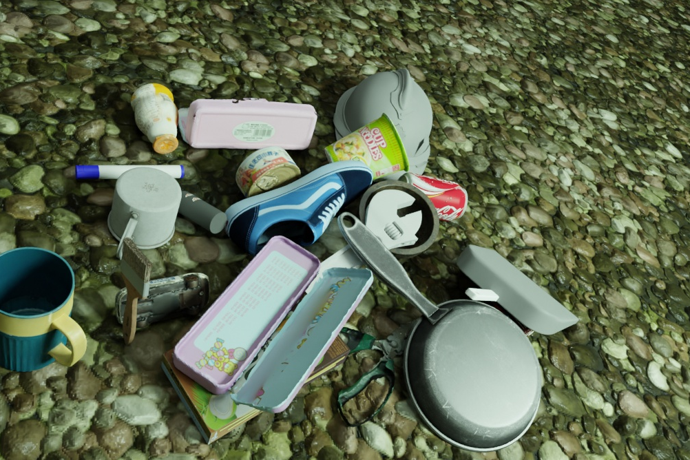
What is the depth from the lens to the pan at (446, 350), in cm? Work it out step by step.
Edges: (351, 214), (447, 442)
Real span across the view ~ 31.3 cm
Apparent span = sqrt((447 - 351)**2 + (442 - 214)**2) = 247 px
Focal length ~ 630 px
Depth = focal length * real span / apparent span = 630 * 31.3 / 247 = 79.8 cm
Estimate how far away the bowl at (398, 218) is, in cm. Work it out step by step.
Edges: (371, 185), (430, 246)
Real span across the view ~ 12.4 cm
Apparent span = sqrt((430 - 371)**2 + (246 - 185)**2) = 85 px
Depth = focal length * real span / apparent span = 630 * 12.4 / 85 = 91.9 cm
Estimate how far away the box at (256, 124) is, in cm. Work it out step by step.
Edges: (178, 123), (315, 124)
Real span across the view ~ 21.3 cm
Apparent span = sqrt((315 - 178)**2 + (124 - 123)**2) = 137 px
Depth = focal length * real span / apparent span = 630 * 21.3 / 137 = 97.9 cm
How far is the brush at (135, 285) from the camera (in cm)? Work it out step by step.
Edges: (128, 238), (128, 344)
Real span across the view ~ 11.0 cm
Apparent span = 344 - 238 = 106 px
Depth = focal length * real span / apparent span = 630 * 11.0 / 106 = 65.4 cm
